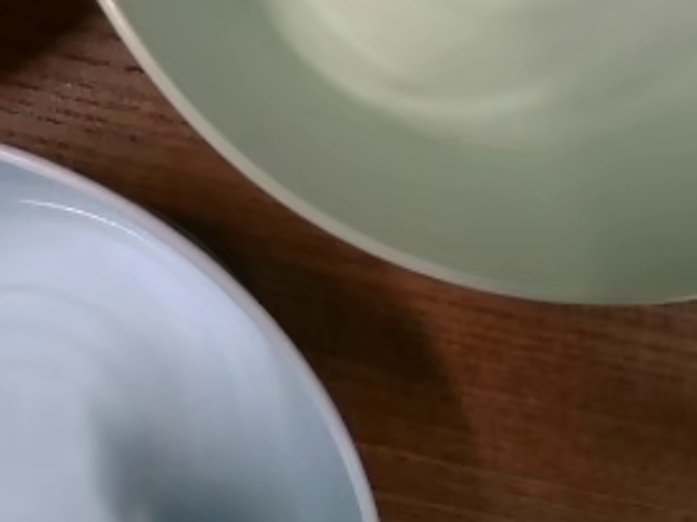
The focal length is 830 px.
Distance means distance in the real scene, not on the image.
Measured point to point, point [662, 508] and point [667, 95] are 7.3 cm apart.
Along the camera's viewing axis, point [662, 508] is 15.0 cm out.
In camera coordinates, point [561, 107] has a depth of 13.1 cm.
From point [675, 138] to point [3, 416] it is 11.9 cm.
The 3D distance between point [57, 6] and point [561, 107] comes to 8.0 cm.
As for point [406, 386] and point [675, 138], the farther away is point [406, 386].
